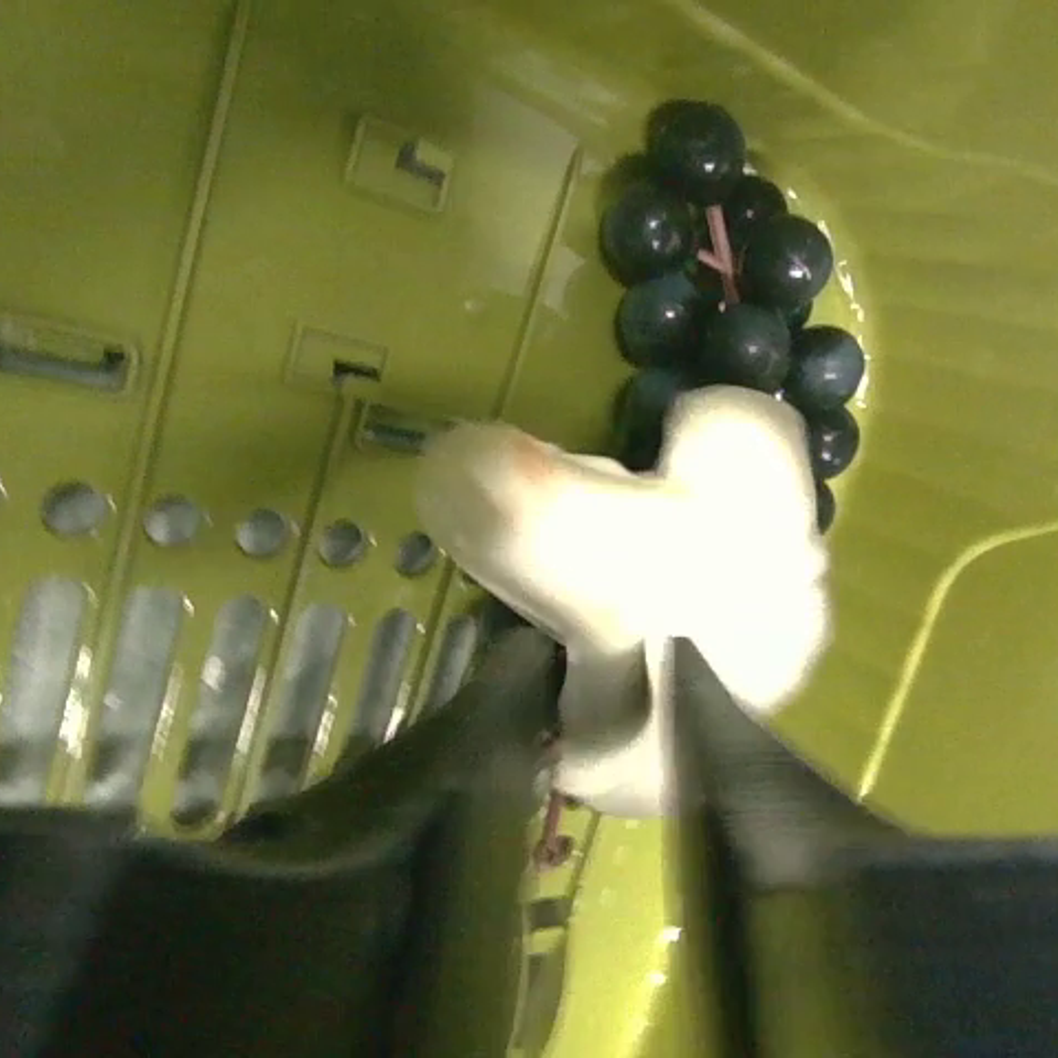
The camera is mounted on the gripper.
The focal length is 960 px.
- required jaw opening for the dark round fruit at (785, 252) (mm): 20
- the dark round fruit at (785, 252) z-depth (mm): 202
